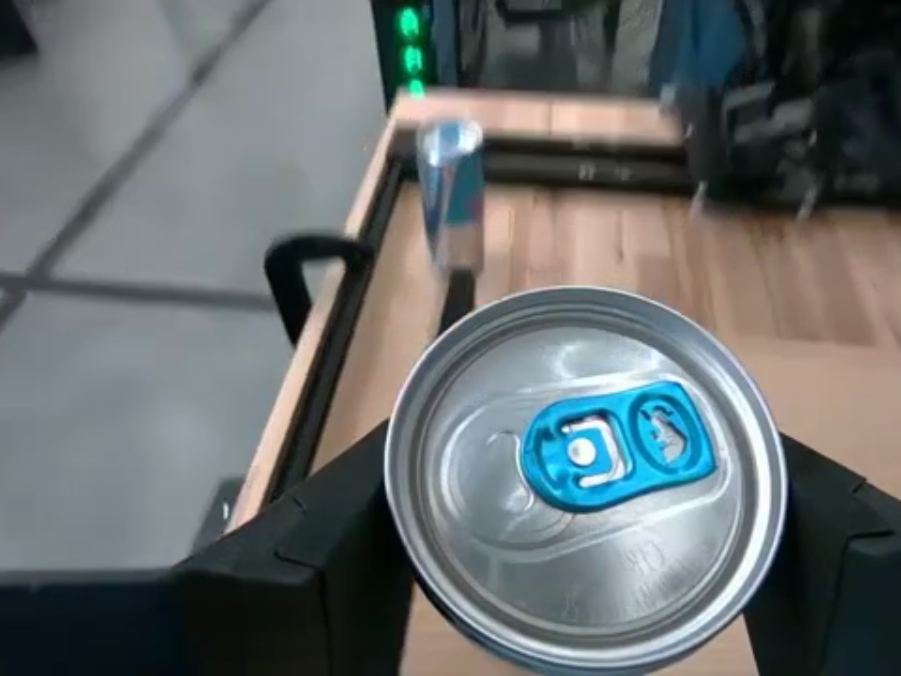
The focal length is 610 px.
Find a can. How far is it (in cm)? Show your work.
Position in the image: (588, 466)
Edges: (385, 480), (785, 480)
Span in the image = 785 - 385 = 400 px
Physical span ~ 5.0 cm
Distance from the camera = focal length * physical span / span in the image = 610 * 5.0 / 400 = 7.6 cm
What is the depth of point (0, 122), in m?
2.421
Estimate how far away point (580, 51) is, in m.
2.385
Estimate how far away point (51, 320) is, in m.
1.701
